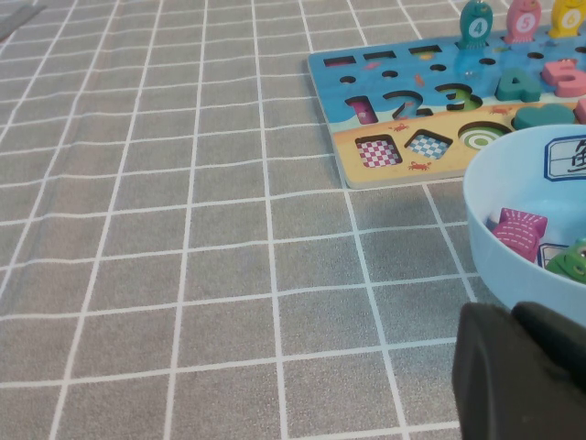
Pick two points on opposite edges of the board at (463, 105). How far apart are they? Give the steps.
True span ~ 18.0 cm
Opposite edges: (327, 122), (555, 94)
Span in pixels = sqrt((555 - 327)**2 + (122 - 94)**2) = 230 px
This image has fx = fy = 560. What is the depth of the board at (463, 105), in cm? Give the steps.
Depth = focal length * true span / span in pixels = 560 * 18.0 / 230 = 43.8 cm
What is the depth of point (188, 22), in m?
0.631
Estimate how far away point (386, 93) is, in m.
0.460
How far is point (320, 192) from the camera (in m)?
0.378
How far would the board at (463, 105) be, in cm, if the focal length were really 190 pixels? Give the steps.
Depth = focal length * true span / span in pixels = 190 * 18.0 / 230 = 14.9 cm
